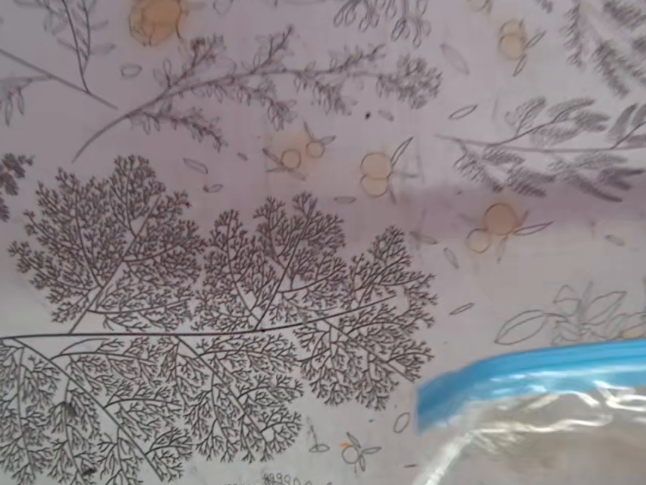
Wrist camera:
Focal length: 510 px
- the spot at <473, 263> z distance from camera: 181mm
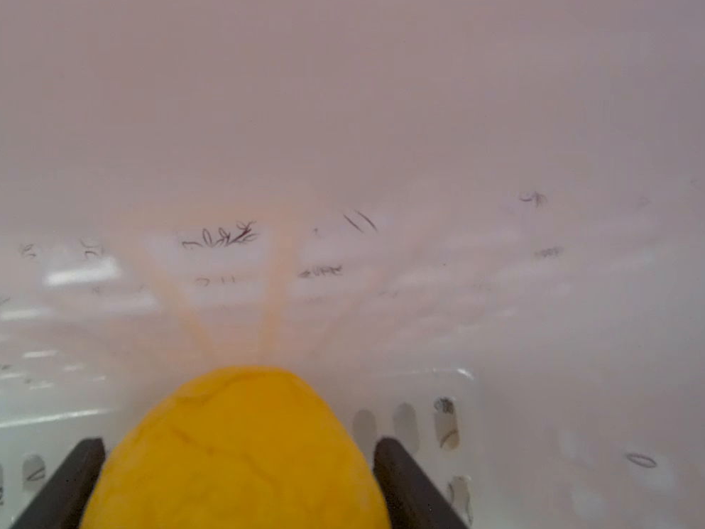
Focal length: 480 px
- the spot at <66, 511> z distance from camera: 71mm
